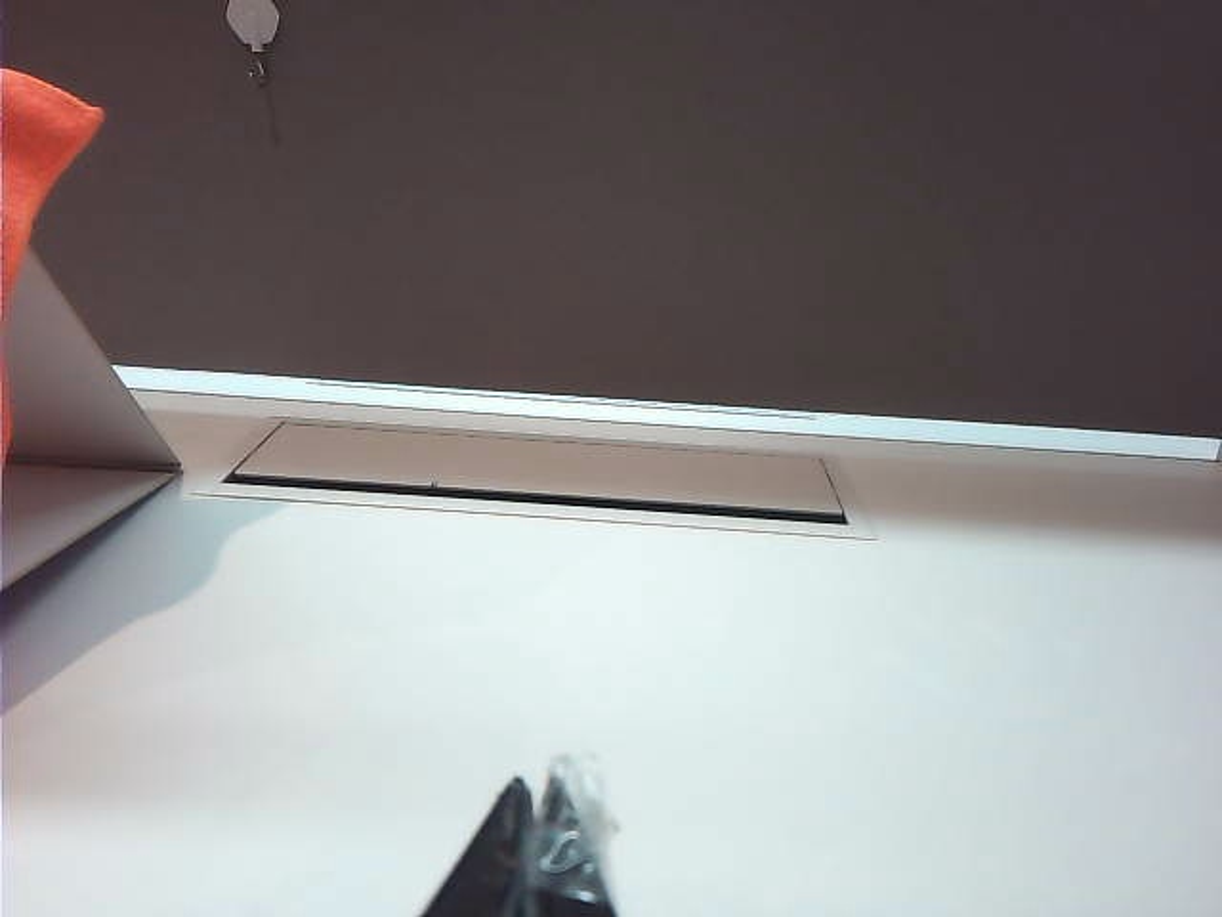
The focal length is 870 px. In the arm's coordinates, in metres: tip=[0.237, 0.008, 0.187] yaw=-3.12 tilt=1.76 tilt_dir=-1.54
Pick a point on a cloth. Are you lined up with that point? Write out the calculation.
Cloth: at (39, 134)
Where the gripper would land if it went straight down: below the image
Offset right in the image ≈ -0.219 m
Offset up in the image ≈ 0.268 m
Image right, in the arm's axes = (cos(yaw), sin(yaw)) = (cos(-3.12), sin(-3.12)) = (-1.000, -0.022)
Image up, in the arm's axes = (-sin(yaw), cos(yaw)) = (0.022, -1.000)
Move = offset right · image right + offset up · image up = -0.219 · (-1.000, -0.022) + 0.268 · (0.022, -1.000) = (0.225, -0.263) m
Target = tip + move = (0.237, 0.008) + (0.225, -0.263) = (0.462, -0.255) m
Length of the move = √(0.225² + (-0.263)²) = 0.346 m
Lined up (within 0.02 m)? 0.346 ≥ 0.02, so no
